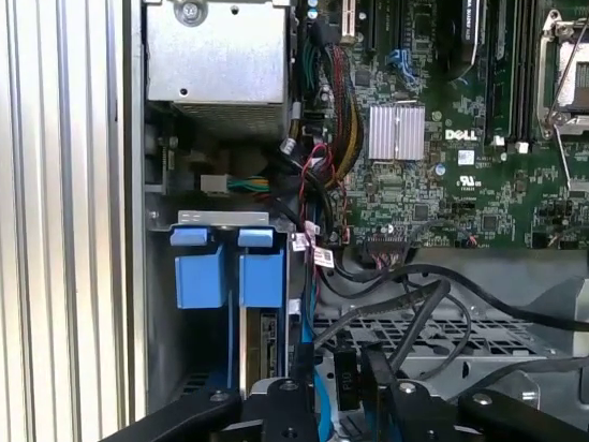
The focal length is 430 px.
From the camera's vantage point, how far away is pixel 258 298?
210mm

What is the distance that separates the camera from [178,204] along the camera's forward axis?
0.236 metres

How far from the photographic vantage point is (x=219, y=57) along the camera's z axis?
194 mm

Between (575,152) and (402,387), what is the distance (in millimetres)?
333

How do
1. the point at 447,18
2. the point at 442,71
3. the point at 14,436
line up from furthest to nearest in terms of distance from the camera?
the point at 14,436 > the point at 442,71 > the point at 447,18

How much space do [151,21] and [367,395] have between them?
17.8 centimetres

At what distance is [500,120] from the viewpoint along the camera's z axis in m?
0.324

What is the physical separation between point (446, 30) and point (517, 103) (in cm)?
8.3

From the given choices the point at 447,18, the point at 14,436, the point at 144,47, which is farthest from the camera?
the point at 14,436

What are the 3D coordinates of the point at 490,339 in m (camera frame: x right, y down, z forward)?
(0.144, 0.087, 0.305)

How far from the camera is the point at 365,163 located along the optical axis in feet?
1.122

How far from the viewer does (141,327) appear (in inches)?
7.81

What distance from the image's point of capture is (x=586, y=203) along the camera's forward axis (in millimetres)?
351

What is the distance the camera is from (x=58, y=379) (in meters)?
0.360

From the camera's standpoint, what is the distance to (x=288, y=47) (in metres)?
0.208

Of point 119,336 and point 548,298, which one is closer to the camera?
point 548,298

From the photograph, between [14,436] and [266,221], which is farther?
[14,436]

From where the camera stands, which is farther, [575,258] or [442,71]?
[575,258]

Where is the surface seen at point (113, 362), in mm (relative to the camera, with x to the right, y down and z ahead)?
(-155, 121, 362)

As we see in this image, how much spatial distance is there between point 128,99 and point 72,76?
0.668 feet

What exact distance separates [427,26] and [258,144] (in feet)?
0.540

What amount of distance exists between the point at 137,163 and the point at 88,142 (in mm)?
195

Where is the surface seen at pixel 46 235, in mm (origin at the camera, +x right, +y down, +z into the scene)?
(-206, 12, 355)
